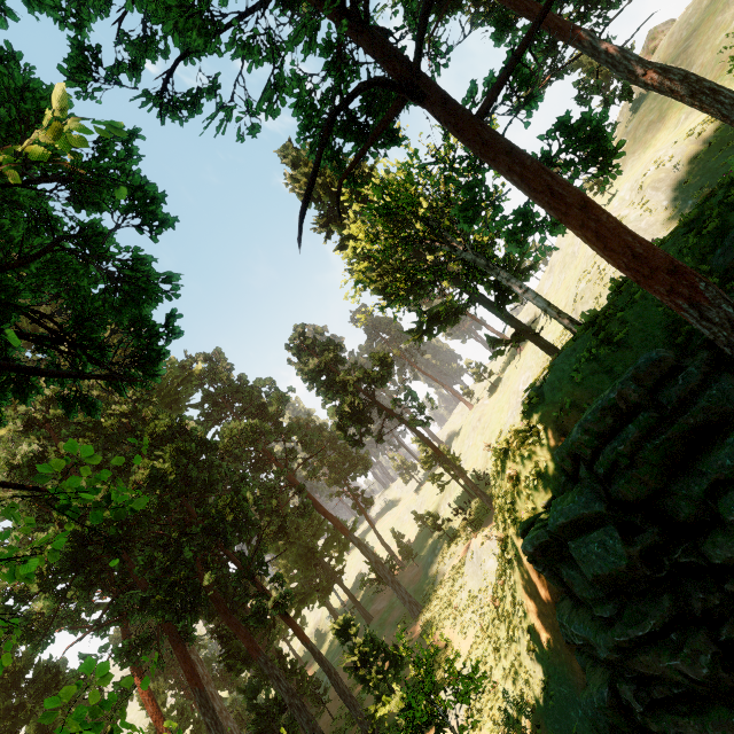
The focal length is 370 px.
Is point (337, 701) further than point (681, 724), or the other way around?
point (337, 701)

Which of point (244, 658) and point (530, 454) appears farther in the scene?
point (244, 658)

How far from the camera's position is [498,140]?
7.14m

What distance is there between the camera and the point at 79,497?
3713mm

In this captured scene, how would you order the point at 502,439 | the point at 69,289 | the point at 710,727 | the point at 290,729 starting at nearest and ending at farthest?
the point at 710,727 < the point at 69,289 < the point at 502,439 < the point at 290,729

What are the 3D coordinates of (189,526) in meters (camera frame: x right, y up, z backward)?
(-12.46, -11.25, -25.80)

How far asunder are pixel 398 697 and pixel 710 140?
37.3m

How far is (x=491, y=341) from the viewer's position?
92.3 feet

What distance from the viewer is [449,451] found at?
128 ft

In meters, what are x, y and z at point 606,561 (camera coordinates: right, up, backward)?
(5.07, -4.12, -7.79)

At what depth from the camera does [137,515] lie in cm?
2155

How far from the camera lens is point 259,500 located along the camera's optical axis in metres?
26.4

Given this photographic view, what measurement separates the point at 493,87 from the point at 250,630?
113ft

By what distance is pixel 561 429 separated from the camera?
1160 centimetres

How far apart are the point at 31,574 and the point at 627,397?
32.7 feet

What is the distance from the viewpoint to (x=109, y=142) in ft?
30.6

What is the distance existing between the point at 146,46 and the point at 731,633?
1739 centimetres

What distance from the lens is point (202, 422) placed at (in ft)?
129

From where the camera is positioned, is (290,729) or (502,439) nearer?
(502,439)

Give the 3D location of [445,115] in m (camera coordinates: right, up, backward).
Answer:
(1.62, 5.19, -7.56)

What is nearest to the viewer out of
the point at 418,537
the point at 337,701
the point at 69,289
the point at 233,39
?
the point at 233,39

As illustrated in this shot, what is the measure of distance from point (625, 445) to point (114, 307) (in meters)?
12.0

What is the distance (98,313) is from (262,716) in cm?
2472
